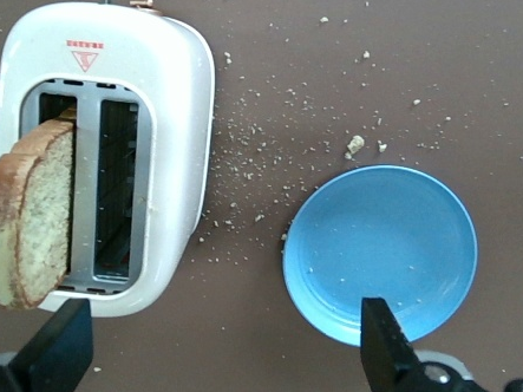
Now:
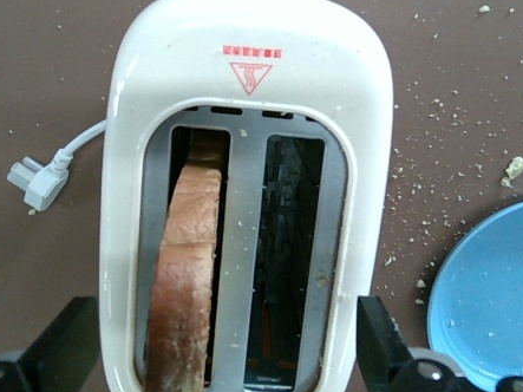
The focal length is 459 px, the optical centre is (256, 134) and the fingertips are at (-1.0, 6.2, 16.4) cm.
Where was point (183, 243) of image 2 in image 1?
[19, 153]
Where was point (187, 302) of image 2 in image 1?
[10, 180]
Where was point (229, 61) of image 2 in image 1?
[71, 50]
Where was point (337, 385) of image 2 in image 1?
[155, 275]
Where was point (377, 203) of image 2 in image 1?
[177, 147]
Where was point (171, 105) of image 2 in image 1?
[35, 78]
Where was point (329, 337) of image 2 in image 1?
[145, 237]
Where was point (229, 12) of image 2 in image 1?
[70, 19]
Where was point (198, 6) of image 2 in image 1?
[52, 15]
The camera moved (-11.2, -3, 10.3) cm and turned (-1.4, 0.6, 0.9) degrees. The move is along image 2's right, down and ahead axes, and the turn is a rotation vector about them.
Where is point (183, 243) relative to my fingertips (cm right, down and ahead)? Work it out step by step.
Match in image 1: (19, 153)
Lens distortion: small
With the camera's turn undone = (19, 153) rotated by (1.4, -0.6, -0.9) degrees = (13, 146)
Shift in x = 13 − 183 = -170 px
Pixels from centre = 13 − 256 = -243 px
Depth = (focal length × move right − pixels from centre × move ahead) / shift = (459 × (-11.2) − (-243) × 10.3) / (-170) = (-5140.8 − (-2502.9)) / (-170) = -2637.9 / (-170) = 15.5 cm
Right of the camera = (x − centre x) × depth / focal length = (183 − 256) × 15.5 / 459 = -2.5 cm
Down from the camera = (y − centre y) × depth / focal length = (243 − 134) × 15.5 / 459 = 3.7 cm
Offset = (right, down, depth) − fingertips = (-2.5, 3.7, 15.5) − (-1.0, 6.2, 16.4) = (-1.5, -2.5, -0.9) cm
Would the fingertips close on that exact spot? no
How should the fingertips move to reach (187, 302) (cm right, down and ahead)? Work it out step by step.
Match in image 1: (10, 180)
Lens distortion: small
With the camera's turn undone = (10, 180) rotated by (1.4, -0.6, -0.9) degrees = (5, 173)
Shift in x = 5 − 187 = -182 px
Pixels from centre = 5 − 256 = -251 px
Depth = (focal length × move right − pixels from centre × move ahead) / shift = (459 × (-11.2) − (-251) × 10.3) / (-182) = (-5140.8 − (-2585.3)) / (-182) = -2555.5 / (-182) = 14.0 cm
Right of the camera = (x − centre x) × depth / focal length = (187 − 256) × 14.0 / 459 = -2.1 cm
Down from the camera = (y − centre y) × depth / focal length = (302 − 134) × 14.0 / 459 = 5.1 cm
Offset = (right, down, depth) − fingertips = (-2.1, 5.1, 14.0) − (-1.0, 6.2, 16.4) = (-1.1, -1.1, -2.4) cm
Would the fingertips close on that exact spot? maybe
